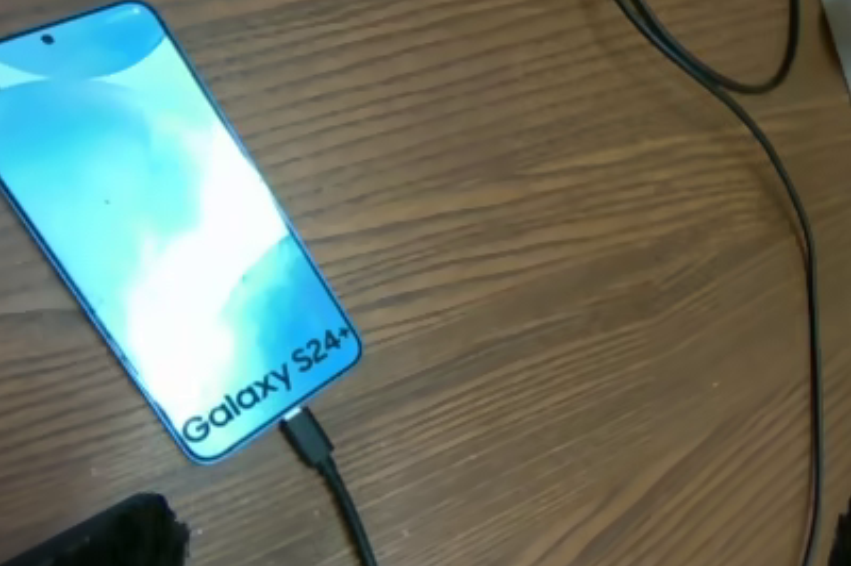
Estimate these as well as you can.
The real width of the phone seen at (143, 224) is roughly 8 cm.
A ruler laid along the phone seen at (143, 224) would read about 16 cm.
